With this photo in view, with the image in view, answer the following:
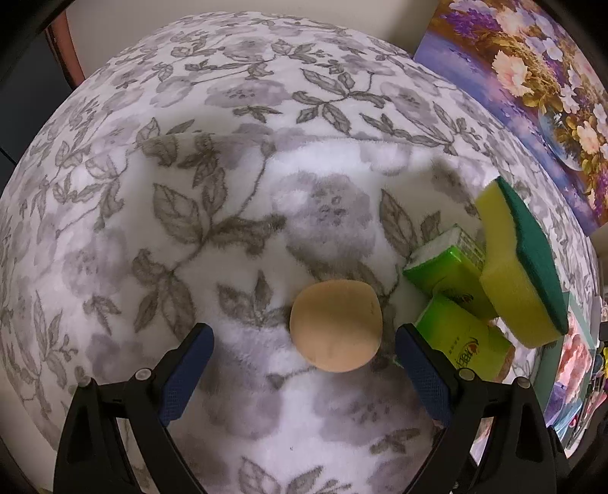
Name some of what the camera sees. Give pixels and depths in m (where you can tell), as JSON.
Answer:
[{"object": "yellow-and-green sponge", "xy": [520, 262]}, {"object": "round tan puff", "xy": [336, 325], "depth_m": 0.109}, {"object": "floral blanket", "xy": [190, 152], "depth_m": 0.135}]

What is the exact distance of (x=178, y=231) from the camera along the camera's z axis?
0.415 feet

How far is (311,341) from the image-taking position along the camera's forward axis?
10.7 cm

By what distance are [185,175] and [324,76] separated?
0.563 ft

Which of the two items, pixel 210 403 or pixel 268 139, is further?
pixel 268 139

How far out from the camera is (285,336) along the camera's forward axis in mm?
120

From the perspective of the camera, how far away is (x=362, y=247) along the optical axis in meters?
0.138

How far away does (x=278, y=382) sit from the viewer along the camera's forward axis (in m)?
0.114

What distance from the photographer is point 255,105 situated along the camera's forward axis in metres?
0.160

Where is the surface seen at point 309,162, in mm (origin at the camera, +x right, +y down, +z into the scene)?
(4, -66, 146)

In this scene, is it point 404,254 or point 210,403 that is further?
point 404,254

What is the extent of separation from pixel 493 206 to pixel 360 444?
167 millimetres

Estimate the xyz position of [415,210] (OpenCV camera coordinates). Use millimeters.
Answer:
(81, -36, 151)

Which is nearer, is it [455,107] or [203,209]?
[203,209]

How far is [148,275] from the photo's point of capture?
0.118 metres

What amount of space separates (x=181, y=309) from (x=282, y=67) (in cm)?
24.3

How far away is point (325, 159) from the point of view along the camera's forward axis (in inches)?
5.76

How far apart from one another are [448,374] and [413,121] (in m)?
0.219
